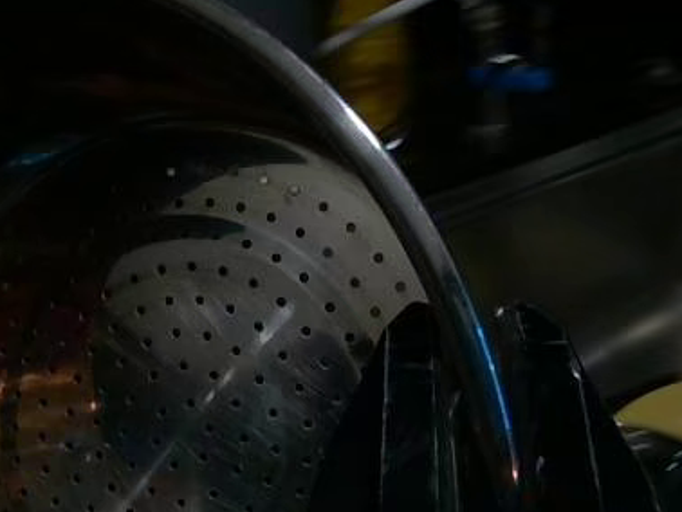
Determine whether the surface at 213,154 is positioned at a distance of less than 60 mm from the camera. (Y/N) N
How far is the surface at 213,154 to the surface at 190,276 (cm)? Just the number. 2.4
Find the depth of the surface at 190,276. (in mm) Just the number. 144
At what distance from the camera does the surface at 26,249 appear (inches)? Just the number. 6.0
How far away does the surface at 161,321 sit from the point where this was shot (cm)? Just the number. 14.6
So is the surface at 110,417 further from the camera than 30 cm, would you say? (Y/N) N
